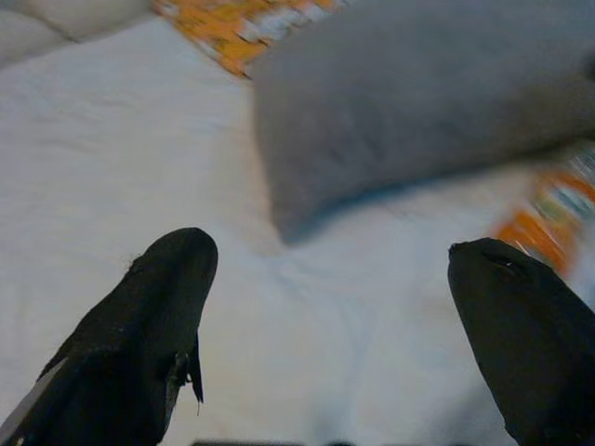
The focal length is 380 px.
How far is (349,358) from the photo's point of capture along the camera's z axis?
0.894ft

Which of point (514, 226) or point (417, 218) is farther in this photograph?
point (417, 218)

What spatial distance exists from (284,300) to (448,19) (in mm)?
272

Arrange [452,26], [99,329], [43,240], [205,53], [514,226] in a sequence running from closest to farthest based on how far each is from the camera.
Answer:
[99,329] → [514,226] → [452,26] → [43,240] → [205,53]

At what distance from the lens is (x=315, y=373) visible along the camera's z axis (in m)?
0.269

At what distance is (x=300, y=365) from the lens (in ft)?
0.899

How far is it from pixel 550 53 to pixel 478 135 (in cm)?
7.8

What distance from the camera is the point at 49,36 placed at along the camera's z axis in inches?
36.53

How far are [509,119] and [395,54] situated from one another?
4.30 inches

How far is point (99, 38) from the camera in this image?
0.922 m

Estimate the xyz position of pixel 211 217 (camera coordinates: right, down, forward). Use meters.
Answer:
(-0.092, -0.006, 0.396)

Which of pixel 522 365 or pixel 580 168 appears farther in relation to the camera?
pixel 580 168

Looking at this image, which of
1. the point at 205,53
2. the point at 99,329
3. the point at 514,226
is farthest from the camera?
the point at 205,53

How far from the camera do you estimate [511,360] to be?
0.075 meters

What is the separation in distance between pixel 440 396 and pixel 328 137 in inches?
8.12

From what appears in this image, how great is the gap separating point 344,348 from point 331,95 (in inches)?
7.92

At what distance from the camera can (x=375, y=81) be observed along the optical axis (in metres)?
0.311

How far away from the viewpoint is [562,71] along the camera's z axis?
0.974 feet

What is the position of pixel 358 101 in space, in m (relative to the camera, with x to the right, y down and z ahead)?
(0.047, -0.099, 0.309)

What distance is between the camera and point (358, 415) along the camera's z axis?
9.75 inches

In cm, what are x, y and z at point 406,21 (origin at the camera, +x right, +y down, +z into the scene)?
(9.2, -17.5, 32.7)

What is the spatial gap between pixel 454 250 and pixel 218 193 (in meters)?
0.350

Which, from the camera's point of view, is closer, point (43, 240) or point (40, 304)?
point (40, 304)
